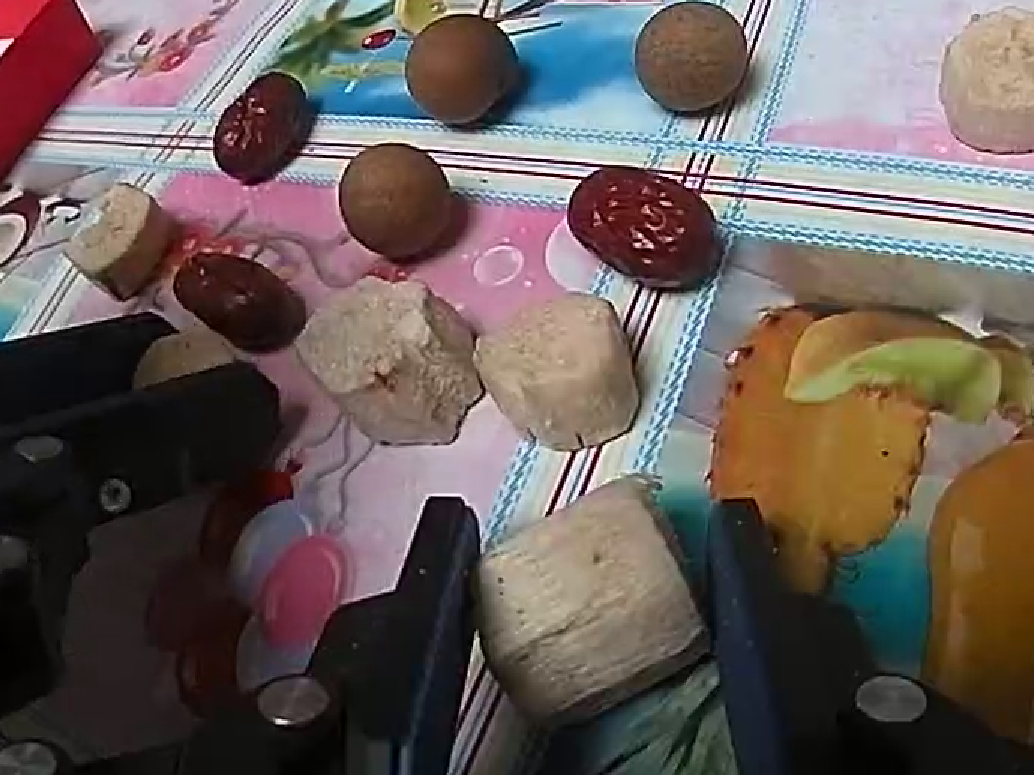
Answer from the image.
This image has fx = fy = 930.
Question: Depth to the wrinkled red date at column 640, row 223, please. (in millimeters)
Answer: It's about 155mm away.

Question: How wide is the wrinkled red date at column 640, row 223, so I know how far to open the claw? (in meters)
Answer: Approximately 0.018m.

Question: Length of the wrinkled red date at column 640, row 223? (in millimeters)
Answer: Probably 28mm.

